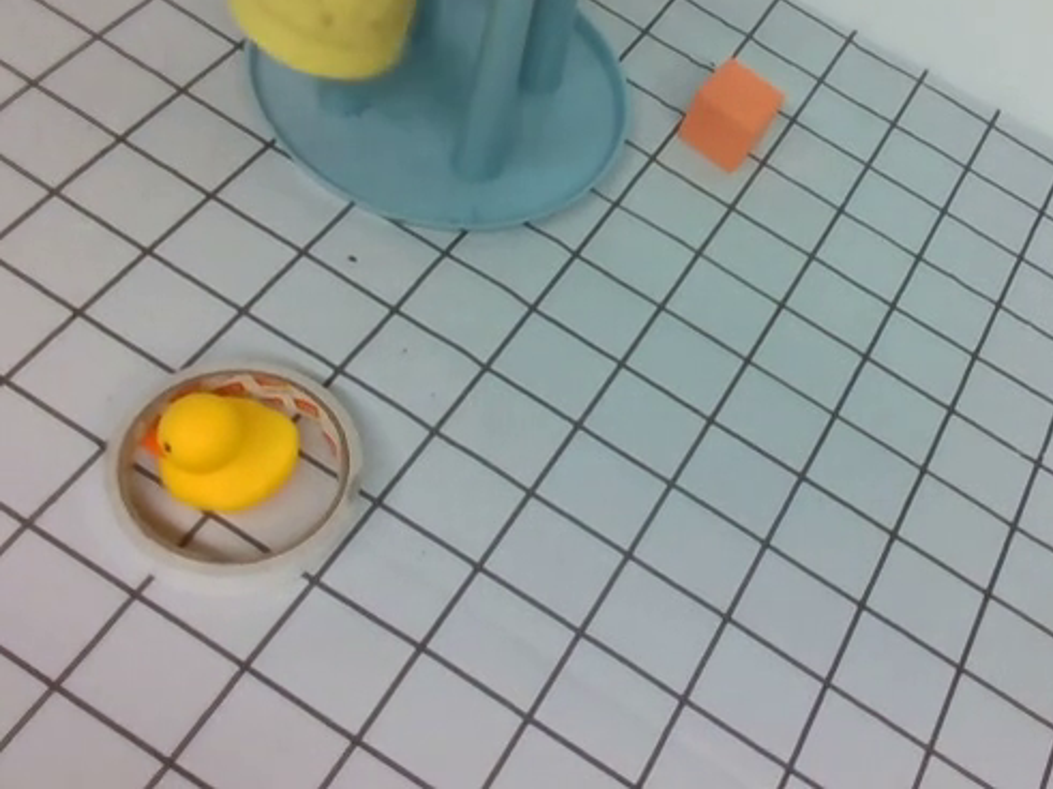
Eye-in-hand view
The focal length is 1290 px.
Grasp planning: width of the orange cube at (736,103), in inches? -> roughly 1.5 in
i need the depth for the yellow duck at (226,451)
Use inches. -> roughly 18.7 in
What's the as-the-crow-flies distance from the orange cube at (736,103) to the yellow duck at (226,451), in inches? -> roughly 12.1 in
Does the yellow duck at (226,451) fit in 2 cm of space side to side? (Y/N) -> N
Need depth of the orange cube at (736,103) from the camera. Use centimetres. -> roughly 65.5 cm
